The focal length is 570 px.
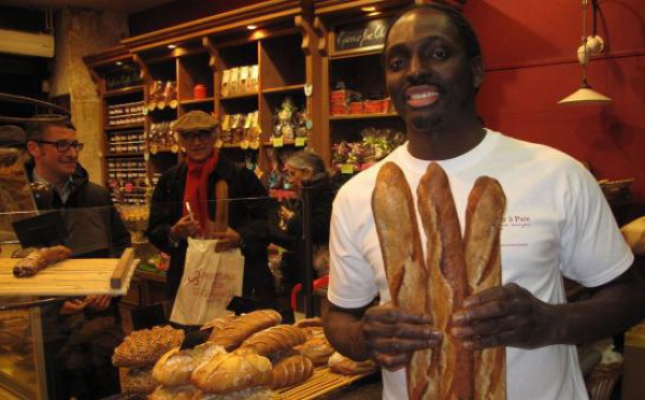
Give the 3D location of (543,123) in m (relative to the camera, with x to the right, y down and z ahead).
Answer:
(1.36, -0.47, 3.47)

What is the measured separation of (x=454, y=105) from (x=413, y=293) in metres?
0.36

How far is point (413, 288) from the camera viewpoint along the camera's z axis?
3.44 ft

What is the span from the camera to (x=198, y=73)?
502 centimetres

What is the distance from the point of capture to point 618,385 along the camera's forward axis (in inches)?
115

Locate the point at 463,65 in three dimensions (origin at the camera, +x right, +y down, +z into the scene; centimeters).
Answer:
(27, -25, 107)

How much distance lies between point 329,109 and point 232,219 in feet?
6.94

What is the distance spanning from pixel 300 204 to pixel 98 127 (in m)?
4.89

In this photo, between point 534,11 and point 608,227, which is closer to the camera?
point 608,227

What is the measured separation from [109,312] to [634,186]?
286 centimetres

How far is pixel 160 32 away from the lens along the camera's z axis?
476 centimetres

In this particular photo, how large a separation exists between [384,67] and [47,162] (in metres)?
1.86

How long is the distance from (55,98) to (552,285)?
21.0 ft

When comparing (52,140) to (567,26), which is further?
(567,26)

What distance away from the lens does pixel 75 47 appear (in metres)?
6.09

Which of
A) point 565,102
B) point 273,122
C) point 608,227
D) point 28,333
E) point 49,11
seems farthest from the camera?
point 49,11

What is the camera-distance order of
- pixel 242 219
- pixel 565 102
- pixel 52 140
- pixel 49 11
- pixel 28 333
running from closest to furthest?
pixel 28 333, pixel 242 219, pixel 52 140, pixel 565 102, pixel 49 11

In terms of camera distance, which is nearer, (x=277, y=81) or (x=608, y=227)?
(x=608, y=227)

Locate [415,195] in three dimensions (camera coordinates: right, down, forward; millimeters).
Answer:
(179, -9, 1087)

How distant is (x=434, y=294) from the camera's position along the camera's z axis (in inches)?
40.8

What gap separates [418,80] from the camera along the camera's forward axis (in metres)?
1.03

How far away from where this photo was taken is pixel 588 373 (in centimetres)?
226

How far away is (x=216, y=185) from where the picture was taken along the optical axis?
102 inches
